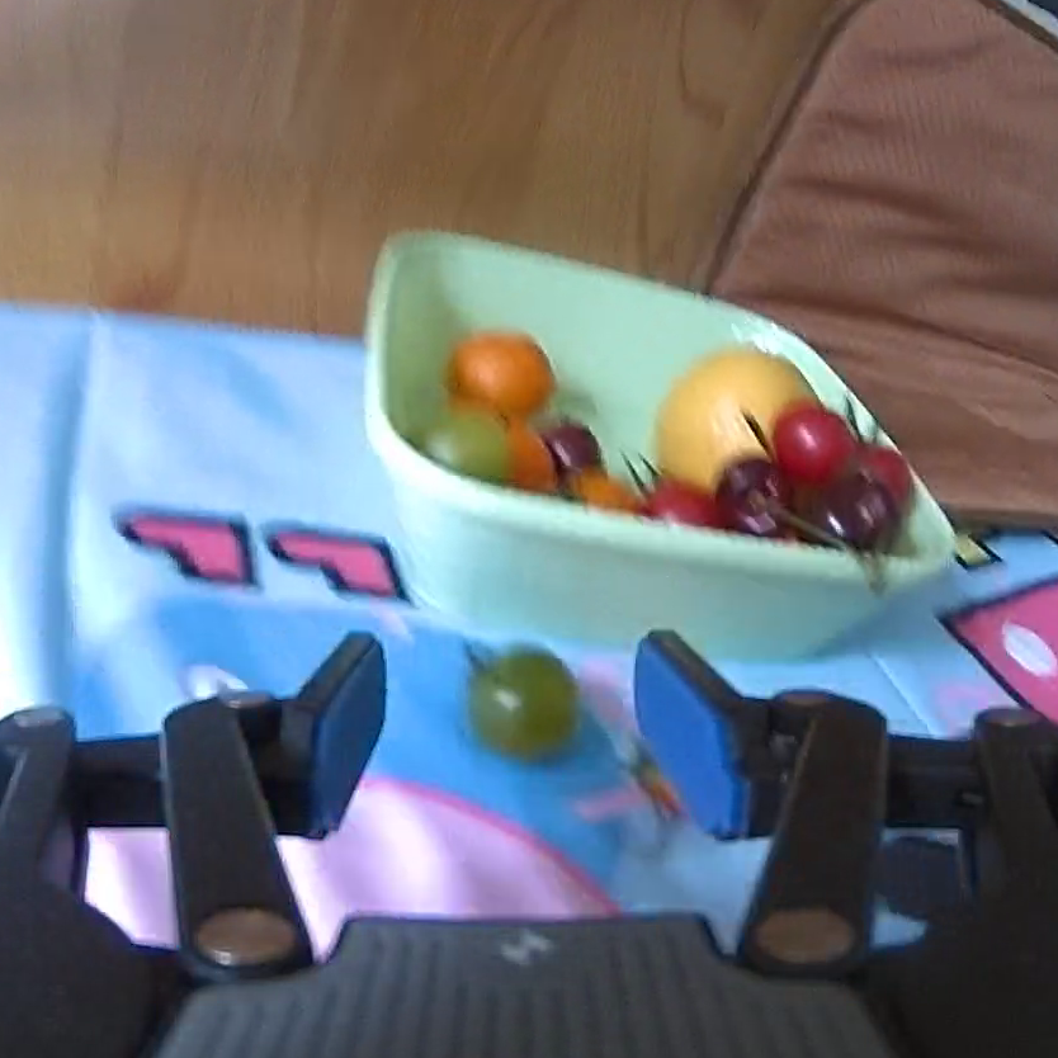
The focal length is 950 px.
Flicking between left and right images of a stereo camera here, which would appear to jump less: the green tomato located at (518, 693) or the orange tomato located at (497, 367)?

the orange tomato

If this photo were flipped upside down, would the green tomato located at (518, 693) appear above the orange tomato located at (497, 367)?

yes

